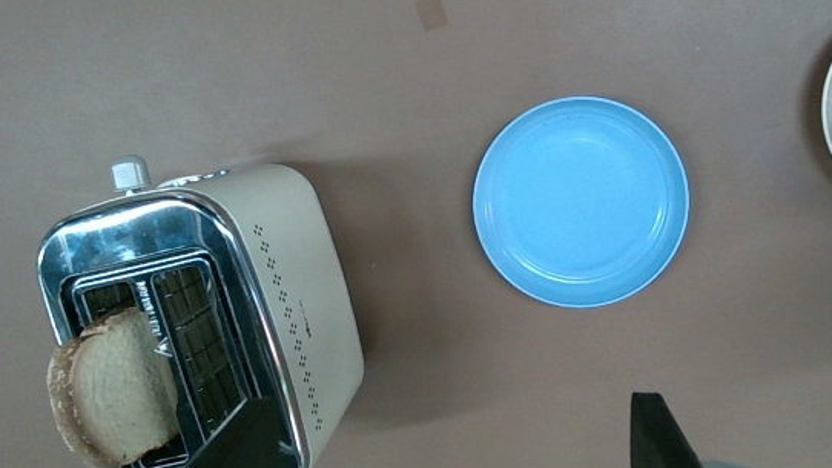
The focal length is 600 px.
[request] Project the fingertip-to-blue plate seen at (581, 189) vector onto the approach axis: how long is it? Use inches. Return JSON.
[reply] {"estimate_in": 15.8}
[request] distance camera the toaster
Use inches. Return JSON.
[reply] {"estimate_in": 15.9}
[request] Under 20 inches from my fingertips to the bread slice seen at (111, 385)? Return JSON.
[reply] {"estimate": true}
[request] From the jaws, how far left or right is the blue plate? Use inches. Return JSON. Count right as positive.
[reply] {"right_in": 3.5}
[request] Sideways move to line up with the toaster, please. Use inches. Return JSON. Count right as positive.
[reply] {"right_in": -6.9}
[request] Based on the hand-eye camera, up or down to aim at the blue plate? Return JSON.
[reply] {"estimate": "up"}
